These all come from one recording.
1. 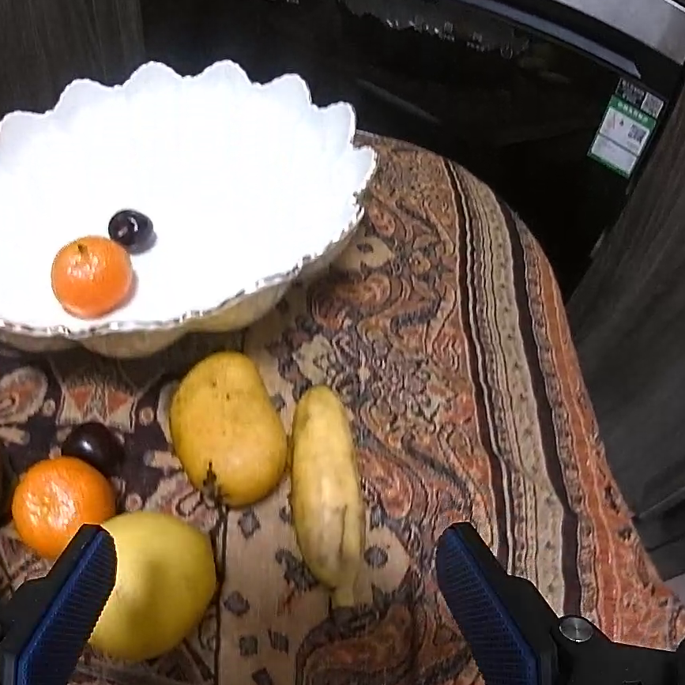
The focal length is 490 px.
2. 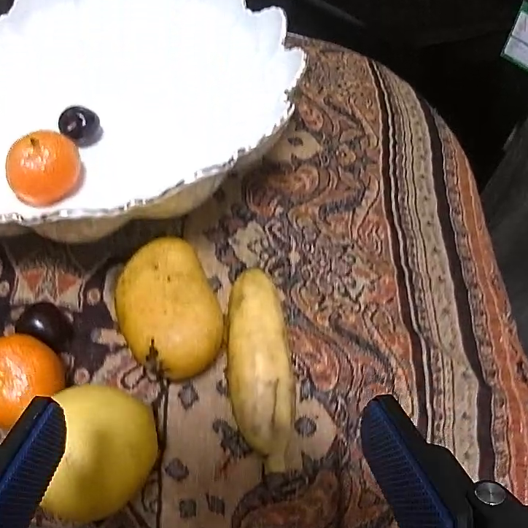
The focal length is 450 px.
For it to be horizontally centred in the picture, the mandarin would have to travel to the right.
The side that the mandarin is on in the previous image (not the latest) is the left.
